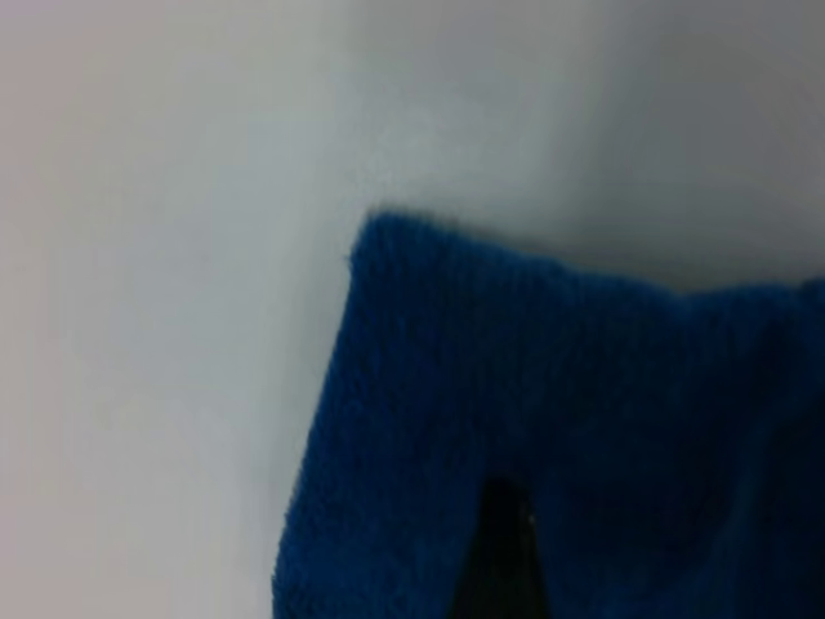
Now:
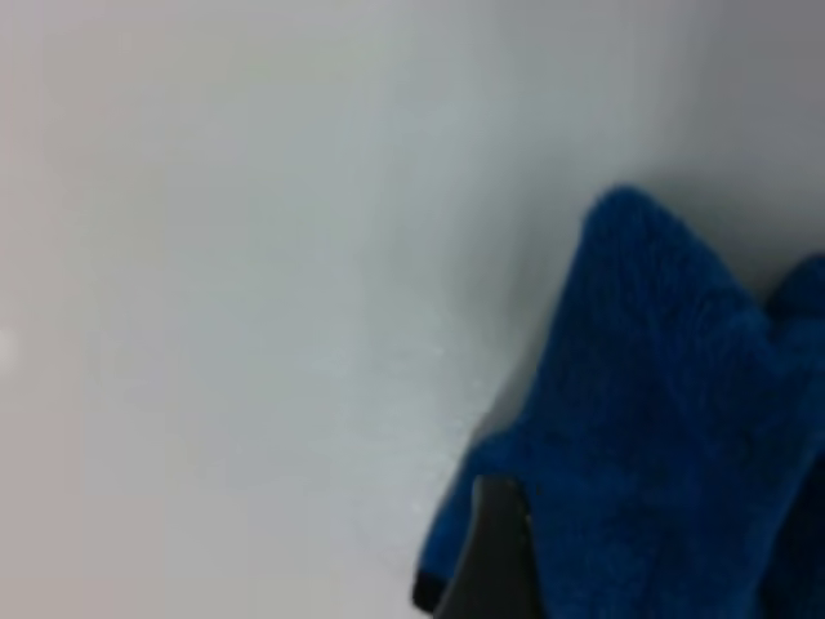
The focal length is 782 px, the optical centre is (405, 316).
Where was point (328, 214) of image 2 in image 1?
out of view
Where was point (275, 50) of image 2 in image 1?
out of view
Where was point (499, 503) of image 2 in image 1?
on the gripper
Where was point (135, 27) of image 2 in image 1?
out of view
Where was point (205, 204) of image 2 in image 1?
out of view
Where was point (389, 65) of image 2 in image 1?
out of view
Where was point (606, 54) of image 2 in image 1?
out of view
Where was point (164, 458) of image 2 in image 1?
out of view
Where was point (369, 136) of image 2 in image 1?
out of view
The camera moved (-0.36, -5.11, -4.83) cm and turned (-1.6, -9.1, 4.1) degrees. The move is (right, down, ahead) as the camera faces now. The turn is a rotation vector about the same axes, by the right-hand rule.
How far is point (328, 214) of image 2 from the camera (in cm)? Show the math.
Same point in image 1: out of view, so can't triangulate
Estimated depth ≈ 16.2 cm
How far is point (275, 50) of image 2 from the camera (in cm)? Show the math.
Same point in image 1: out of view, so can't triangulate
Estimated depth ≈ 15.0 cm
